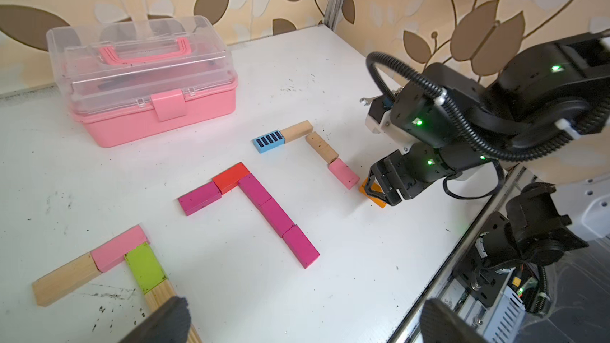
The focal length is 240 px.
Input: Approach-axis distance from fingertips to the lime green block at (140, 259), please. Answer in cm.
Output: About 17.5 centimeters
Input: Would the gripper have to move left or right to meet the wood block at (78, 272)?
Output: Left
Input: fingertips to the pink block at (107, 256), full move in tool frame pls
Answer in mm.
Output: Left: 261 millimeters, then down: 144 millimeters, then forward: 173 millimeters
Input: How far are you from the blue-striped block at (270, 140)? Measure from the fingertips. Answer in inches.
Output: About 16.0 inches
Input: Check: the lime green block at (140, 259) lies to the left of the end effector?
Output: Yes
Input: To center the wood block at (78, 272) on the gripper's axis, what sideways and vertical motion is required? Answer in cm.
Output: Left: 28.4 centimeters, then down: 15.0 centimeters
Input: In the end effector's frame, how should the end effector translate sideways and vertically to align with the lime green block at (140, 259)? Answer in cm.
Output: Left: 22.0 centimeters, then down: 15.1 centimeters
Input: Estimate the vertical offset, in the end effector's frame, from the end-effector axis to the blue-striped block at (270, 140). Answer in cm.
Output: Down: 7.4 centimeters
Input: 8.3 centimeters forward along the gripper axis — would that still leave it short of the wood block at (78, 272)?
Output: Yes
